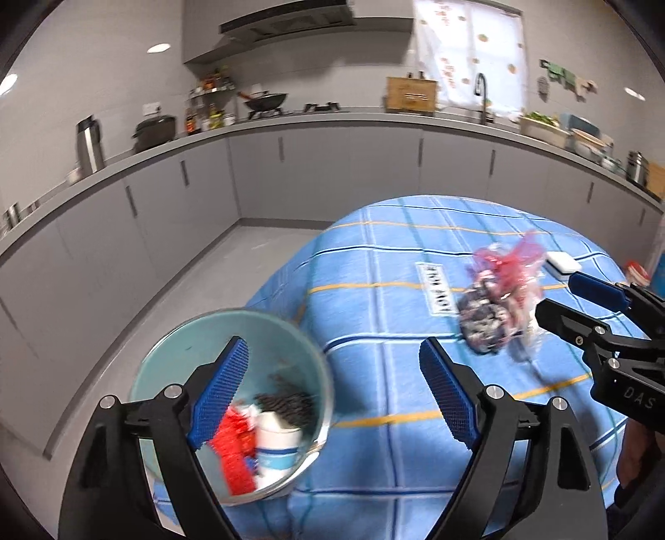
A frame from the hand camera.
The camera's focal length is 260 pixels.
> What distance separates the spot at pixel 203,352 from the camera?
Roughly 0.296 m
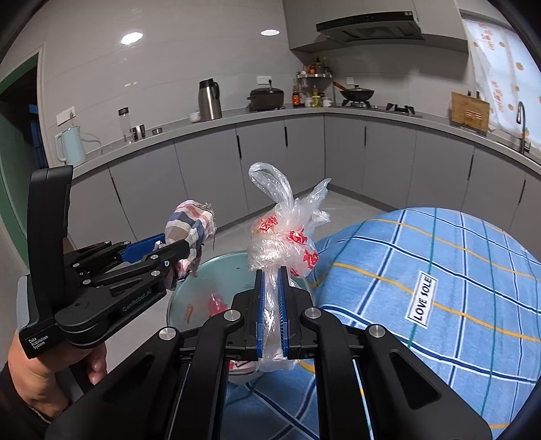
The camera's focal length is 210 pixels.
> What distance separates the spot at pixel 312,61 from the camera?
Roughly 1.811 m
